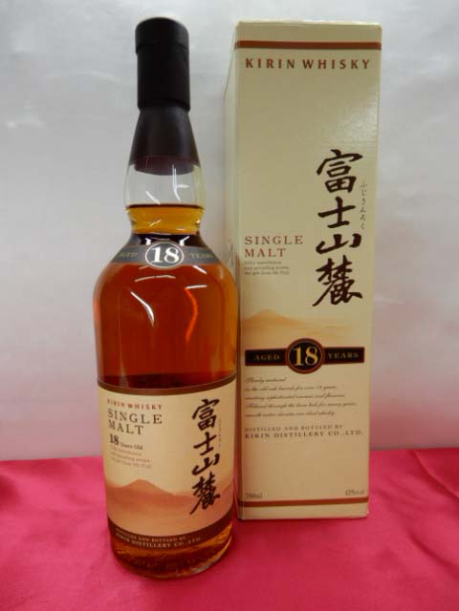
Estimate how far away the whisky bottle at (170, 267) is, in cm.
24.4
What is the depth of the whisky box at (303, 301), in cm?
31.1
